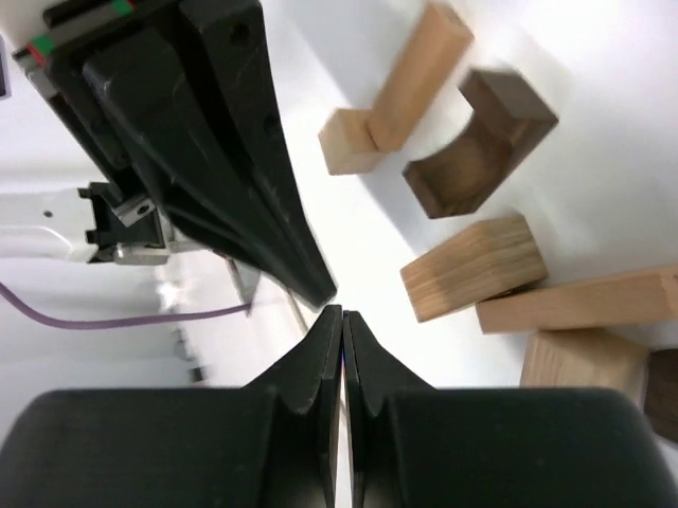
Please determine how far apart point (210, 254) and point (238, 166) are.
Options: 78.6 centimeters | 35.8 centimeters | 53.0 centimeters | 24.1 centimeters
53.0 centimeters

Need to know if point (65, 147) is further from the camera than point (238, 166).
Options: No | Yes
Yes

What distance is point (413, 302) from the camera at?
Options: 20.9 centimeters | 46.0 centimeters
20.9 centimeters

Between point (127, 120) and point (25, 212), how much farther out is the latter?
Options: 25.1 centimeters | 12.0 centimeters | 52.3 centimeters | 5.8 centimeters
25.1 centimeters

